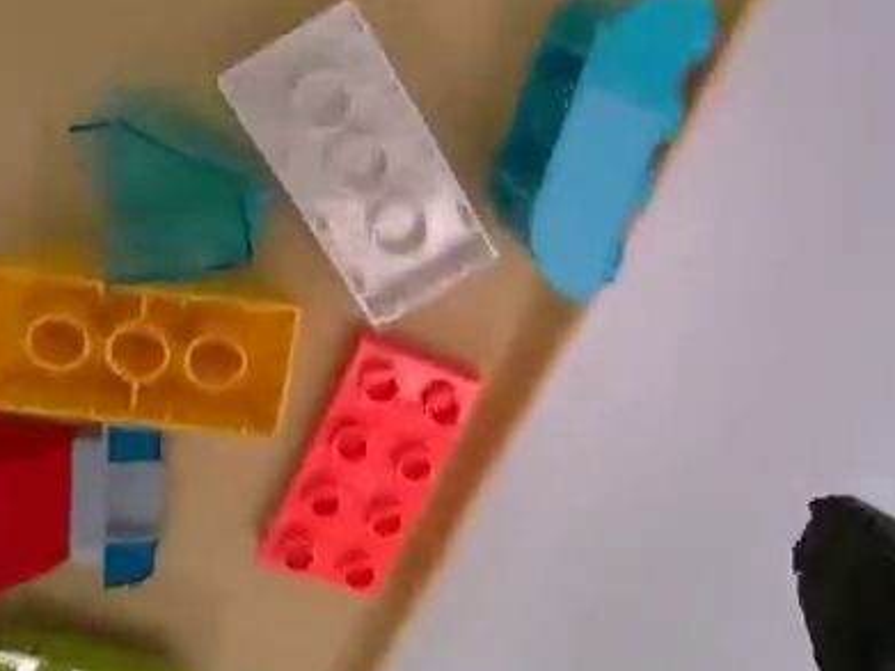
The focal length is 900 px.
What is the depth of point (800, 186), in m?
0.212
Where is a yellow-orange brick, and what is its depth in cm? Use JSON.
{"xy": [136, 349], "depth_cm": 18.5}
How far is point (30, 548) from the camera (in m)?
0.196
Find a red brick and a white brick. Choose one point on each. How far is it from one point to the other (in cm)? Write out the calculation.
Red brick: at (367, 463), depth ≈ 21.0 cm
White brick: at (358, 161), depth ≈ 18.5 cm
Difference across the image ≈ 6.9 cm
Depth difference = 21.0 - 18.5 = 2.5 cm
Total distance = sqrt(difference across the image^2 + depth difference^2) = sqrt(6.9^2 + 2.5^2) = 7.3 cm
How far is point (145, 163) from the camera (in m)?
0.173
